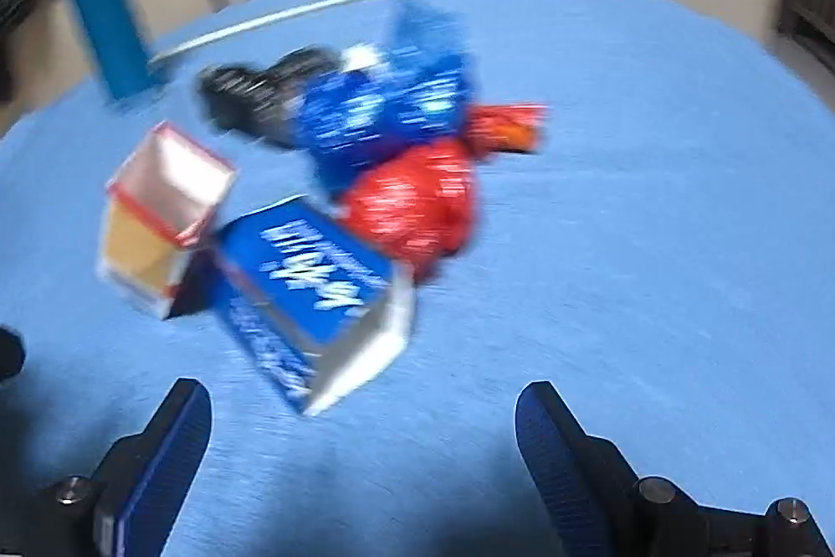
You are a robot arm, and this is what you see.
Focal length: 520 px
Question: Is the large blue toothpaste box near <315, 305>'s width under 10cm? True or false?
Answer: True

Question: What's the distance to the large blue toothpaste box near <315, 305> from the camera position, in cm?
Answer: 20.1cm

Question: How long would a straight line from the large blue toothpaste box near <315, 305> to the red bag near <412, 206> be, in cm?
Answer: 6.8cm

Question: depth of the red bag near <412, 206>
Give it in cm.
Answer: 23.4cm

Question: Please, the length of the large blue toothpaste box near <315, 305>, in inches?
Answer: 3.9in

